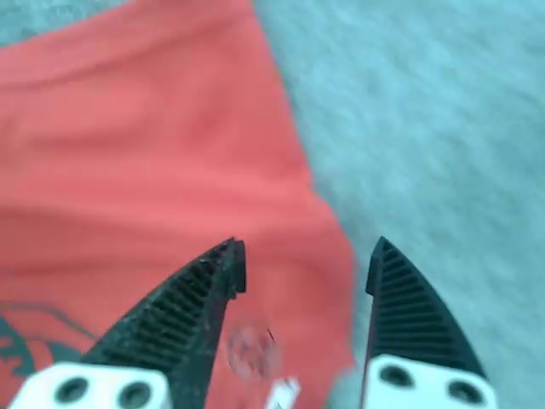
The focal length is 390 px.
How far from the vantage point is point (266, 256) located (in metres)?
0.169

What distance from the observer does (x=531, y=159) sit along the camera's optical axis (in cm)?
15.2

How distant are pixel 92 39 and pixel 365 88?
9.9 centimetres

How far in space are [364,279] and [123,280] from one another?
4.17 inches

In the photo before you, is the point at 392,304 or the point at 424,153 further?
the point at 424,153

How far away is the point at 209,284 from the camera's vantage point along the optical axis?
11.0cm

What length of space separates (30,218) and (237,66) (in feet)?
0.345

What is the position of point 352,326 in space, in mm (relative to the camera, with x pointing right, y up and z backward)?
(40, -60, -183)

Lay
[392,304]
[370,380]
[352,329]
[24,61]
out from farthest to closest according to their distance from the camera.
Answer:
[352,329] > [24,61] > [392,304] > [370,380]

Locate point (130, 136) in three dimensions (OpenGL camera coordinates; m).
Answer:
(-0.053, 0.024, -0.149)

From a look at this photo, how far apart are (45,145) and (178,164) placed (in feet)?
0.167

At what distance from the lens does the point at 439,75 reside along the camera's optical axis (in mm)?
141

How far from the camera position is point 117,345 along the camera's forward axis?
3.36 inches

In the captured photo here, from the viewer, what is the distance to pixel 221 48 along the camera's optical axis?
5.40 inches

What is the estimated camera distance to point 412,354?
0.274ft

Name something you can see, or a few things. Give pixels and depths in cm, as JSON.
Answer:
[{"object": "red shirt", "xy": [137, 169], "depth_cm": 15.5}]

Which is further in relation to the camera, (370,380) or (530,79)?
(530,79)

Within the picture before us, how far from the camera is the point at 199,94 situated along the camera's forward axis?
14.3cm
